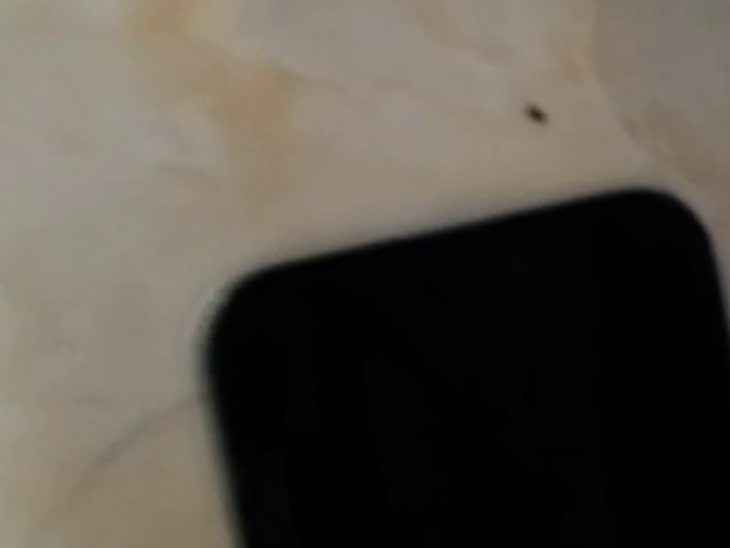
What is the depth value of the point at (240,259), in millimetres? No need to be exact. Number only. 140
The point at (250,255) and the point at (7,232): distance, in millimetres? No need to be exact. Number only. 32
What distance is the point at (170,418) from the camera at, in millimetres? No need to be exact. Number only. 137
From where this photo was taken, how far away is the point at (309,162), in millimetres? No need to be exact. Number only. 143
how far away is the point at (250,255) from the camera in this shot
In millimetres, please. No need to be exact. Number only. 141
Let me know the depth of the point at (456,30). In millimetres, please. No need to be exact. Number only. 147
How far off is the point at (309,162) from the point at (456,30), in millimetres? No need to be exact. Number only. 28
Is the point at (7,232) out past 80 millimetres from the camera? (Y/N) Y
